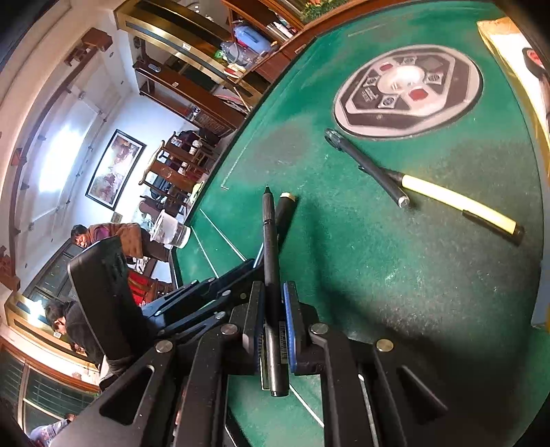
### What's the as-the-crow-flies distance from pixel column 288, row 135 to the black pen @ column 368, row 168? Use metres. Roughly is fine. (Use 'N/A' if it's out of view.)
0.2 metres

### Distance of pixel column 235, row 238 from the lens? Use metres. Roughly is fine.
0.3 metres

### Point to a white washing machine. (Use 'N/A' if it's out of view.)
N/A

